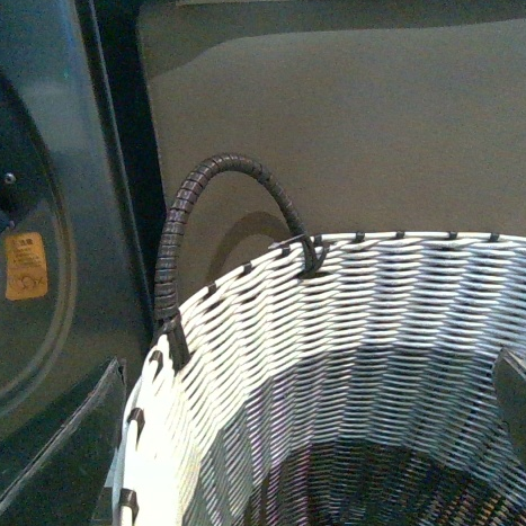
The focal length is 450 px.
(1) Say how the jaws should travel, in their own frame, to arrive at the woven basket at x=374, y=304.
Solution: 8.9 cm to the right / 15.5 cm down / 24.3 cm forward
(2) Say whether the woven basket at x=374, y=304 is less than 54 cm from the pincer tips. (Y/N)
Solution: Y
